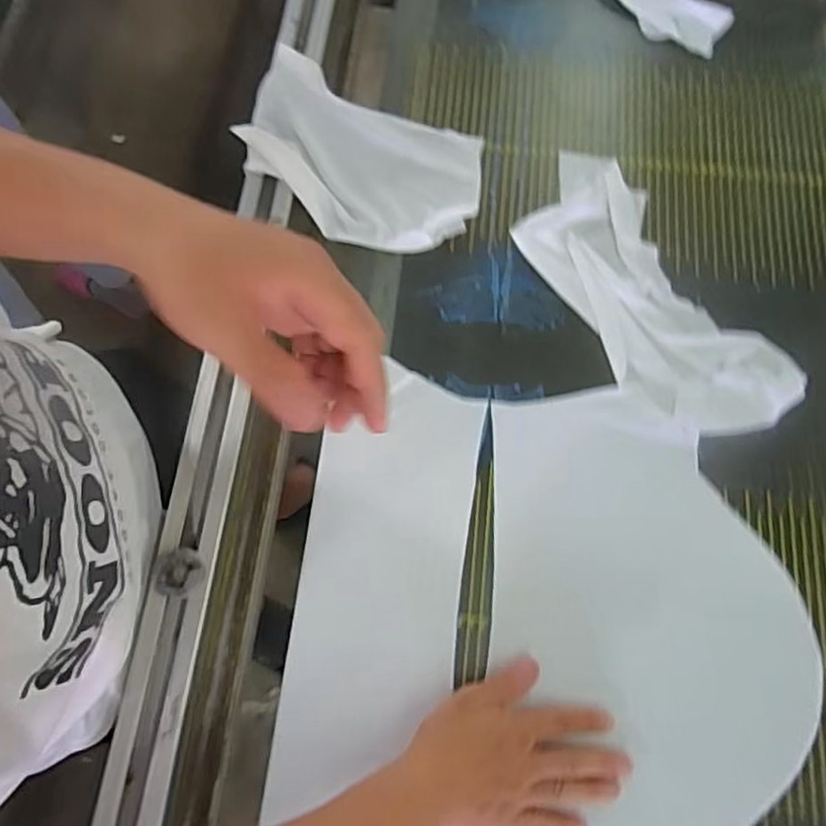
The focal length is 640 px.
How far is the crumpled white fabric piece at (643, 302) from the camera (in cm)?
65.3
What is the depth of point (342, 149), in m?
0.659
